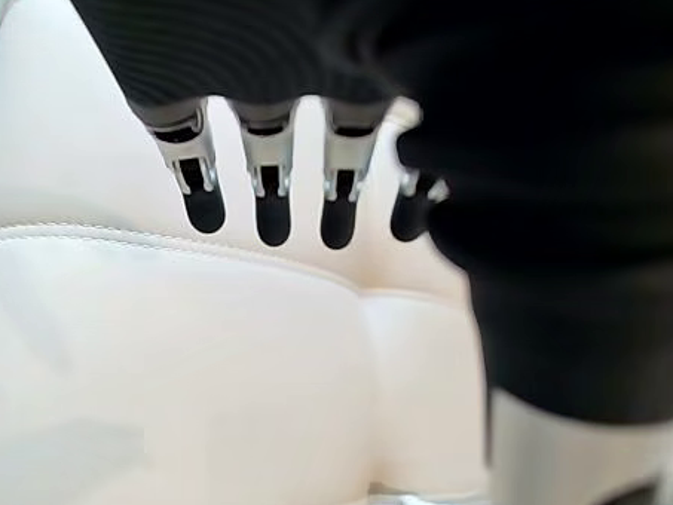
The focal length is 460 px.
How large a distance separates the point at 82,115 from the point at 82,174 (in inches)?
1.53

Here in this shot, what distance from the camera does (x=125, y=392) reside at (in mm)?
265

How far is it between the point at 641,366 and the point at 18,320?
0.314m

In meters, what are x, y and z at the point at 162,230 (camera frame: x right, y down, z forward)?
(-0.111, -0.013, 0.303)

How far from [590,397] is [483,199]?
25 mm

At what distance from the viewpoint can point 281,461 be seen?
1.009 feet

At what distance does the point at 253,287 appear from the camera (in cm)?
32.8

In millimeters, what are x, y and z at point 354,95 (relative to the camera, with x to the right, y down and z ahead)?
(3, -30, 94)

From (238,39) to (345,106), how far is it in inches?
1.48

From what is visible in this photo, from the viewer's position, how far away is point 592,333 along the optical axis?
47mm

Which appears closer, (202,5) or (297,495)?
(202,5)

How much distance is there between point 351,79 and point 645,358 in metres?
0.060

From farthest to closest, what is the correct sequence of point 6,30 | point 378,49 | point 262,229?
point 6,30, point 262,229, point 378,49

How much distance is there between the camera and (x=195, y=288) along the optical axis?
0.303 m

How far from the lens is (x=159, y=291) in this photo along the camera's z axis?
0.956 feet

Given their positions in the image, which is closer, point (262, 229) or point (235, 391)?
point (262, 229)

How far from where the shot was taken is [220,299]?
0.311 metres

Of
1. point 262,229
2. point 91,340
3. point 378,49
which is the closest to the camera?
point 378,49

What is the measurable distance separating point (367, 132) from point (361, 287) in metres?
0.267

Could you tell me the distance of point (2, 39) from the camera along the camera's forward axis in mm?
331

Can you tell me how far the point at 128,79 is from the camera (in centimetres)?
8.9

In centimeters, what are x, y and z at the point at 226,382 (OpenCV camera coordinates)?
(-7.2, 8.6, 29.8)
